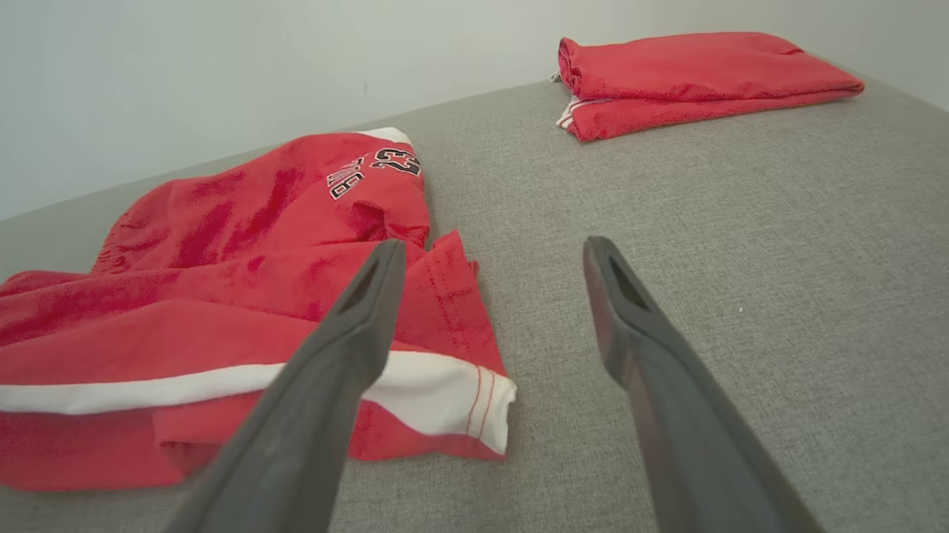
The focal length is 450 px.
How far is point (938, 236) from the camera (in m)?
0.211
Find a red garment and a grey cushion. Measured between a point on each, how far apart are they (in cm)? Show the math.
Red garment: pixel (657, 81), depth ~ 34.0 cm
Grey cushion: pixel (855, 243), depth ~ 21.7 cm
Gap across the image ~ 13.6 cm
Depth gap = 34.0 - 21.7 = 12.3 cm
Total distance = sqrt(gap across the image**2 + depth gap**2) = sqrt(13.6**2 + 12.3**2) = 18.3 cm
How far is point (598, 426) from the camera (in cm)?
17.6
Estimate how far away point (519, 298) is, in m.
0.228
